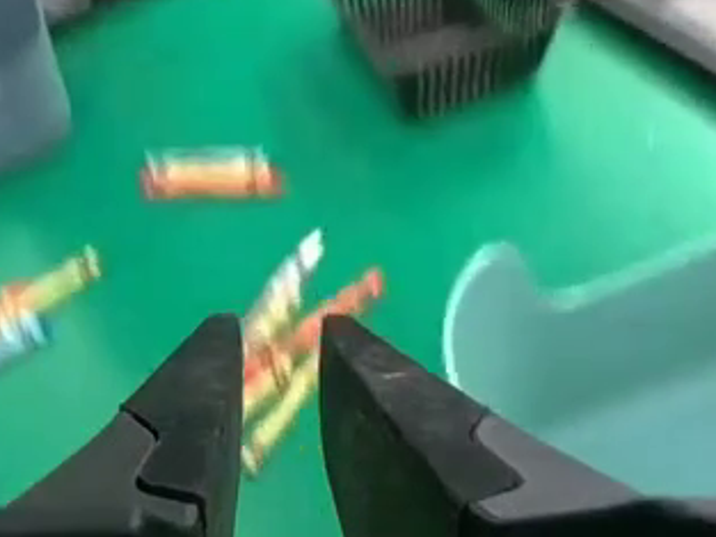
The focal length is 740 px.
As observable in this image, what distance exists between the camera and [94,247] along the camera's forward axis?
0.429 meters

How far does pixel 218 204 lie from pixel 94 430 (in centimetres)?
15.3

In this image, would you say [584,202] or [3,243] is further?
[3,243]

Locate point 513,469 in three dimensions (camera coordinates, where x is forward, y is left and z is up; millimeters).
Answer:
(69, -13, -17)

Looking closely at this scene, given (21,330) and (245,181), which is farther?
(245,181)

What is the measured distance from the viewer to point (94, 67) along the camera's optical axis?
55.1 cm

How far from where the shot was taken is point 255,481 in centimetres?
33.0

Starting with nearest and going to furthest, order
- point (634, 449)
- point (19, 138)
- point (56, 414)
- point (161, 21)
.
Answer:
point (634, 449)
point (56, 414)
point (19, 138)
point (161, 21)

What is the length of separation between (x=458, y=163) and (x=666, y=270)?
16.9cm

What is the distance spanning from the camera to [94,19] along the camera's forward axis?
0.597 metres

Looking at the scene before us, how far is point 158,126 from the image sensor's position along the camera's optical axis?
49.2 centimetres

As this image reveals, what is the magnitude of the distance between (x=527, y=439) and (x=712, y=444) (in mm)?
275

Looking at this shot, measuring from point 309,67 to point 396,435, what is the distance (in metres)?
0.463

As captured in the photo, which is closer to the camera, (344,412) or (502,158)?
(344,412)

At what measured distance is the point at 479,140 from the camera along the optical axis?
44.5 cm

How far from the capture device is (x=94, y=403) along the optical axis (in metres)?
0.362

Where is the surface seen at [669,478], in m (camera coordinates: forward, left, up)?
(0.312, -0.116, -0.080)

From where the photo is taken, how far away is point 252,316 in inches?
15.03

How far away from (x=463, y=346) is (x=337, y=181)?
223mm

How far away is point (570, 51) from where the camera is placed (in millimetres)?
484

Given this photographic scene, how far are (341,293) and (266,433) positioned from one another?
0.284 feet

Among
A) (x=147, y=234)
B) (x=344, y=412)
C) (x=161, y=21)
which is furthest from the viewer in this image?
(x=161, y=21)

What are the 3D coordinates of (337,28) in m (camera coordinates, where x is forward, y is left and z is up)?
(0.537, 0.016, 0.174)
